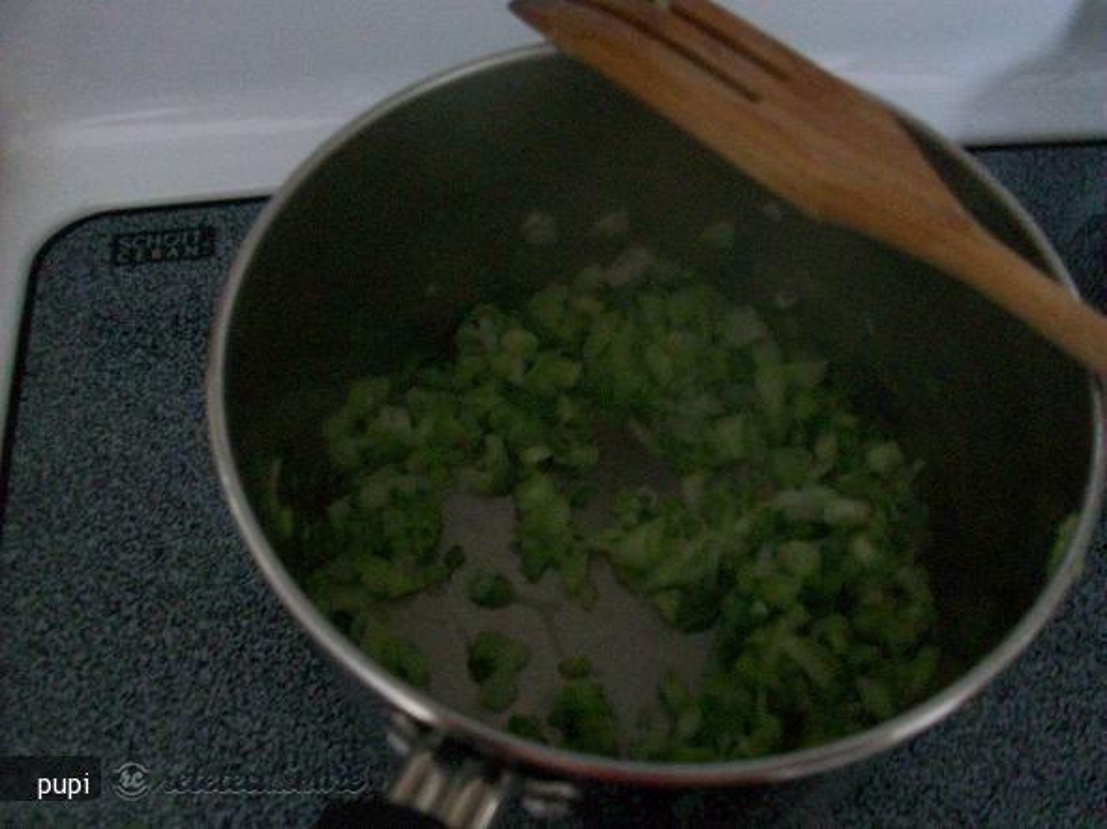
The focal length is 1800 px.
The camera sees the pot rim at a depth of 42.6 cm.
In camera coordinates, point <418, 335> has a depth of 60.6 cm.
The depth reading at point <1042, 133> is 62.8 cm.
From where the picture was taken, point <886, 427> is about 59.5 cm away.
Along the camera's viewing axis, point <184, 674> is 55.0 cm out.
